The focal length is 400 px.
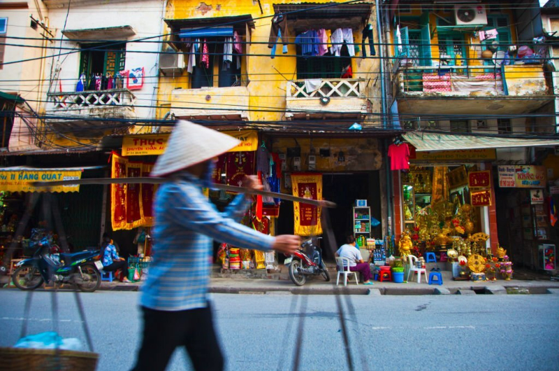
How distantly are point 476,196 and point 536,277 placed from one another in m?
2.69

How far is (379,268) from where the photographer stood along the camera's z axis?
35.2ft

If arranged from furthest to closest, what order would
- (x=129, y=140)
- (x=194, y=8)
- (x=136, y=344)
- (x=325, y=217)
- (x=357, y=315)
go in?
(x=194, y=8) > (x=129, y=140) > (x=357, y=315) > (x=136, y=344) > (x=325, y=217)

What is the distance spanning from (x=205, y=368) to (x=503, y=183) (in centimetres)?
1215

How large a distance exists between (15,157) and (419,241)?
1278 centimetres

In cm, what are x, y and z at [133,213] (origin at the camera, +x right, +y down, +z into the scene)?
(-416, 78, 1129)

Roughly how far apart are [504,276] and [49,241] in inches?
454

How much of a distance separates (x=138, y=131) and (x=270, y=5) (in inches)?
235

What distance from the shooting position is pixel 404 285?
9828 mm

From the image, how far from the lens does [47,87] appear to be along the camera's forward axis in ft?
43.9

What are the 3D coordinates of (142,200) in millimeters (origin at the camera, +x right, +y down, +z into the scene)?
(-3984, 438, 11594)

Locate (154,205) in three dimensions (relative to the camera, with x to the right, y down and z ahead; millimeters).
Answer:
(-623, 99, 1985)

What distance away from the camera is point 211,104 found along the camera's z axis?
12000mm

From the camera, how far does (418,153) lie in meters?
12.2

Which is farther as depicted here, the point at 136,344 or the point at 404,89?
the point at 404,89

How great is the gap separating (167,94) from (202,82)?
1.21 meters

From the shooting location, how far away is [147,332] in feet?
5.94

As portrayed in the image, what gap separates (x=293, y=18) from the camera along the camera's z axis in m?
12.0

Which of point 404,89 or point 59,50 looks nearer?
point 404,89

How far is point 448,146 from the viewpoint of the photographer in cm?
1066

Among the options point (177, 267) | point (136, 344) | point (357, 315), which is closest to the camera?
point (177, 267)

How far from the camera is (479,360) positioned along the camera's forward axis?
12.9 ft

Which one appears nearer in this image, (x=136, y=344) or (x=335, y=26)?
(x=136, y=344)
